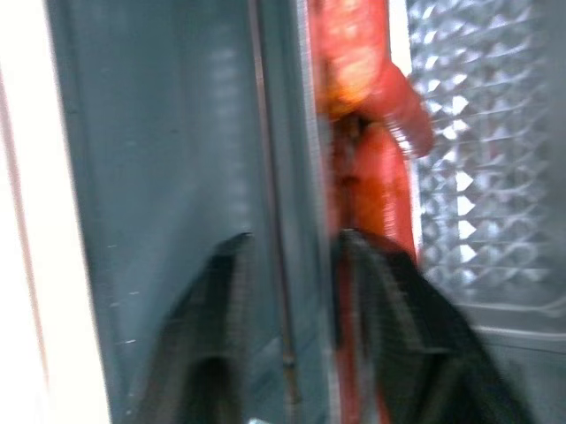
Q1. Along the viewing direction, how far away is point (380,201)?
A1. The camera is separated from point (380,201) by 9.9 centimeters.

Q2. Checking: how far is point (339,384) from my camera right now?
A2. Seen from the camera, point (339,384) lies at a depth of 9.5 centimeters.

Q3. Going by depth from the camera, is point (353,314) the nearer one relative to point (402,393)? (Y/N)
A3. N

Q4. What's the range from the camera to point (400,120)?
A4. Along the camera's viewing axis, point (400,120) is 10.5 centimeters out.

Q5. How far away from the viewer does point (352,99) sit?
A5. Seen from the camera, point (352,99) lies at a depth of 9.0 centimeters.

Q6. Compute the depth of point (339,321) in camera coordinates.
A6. Point (339,321) has a depth from the camera of 9.5 centimeters.

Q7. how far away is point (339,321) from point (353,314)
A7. Taking depth into account, point (353,314) and point (339,321) are 0.5 centimeters apart.

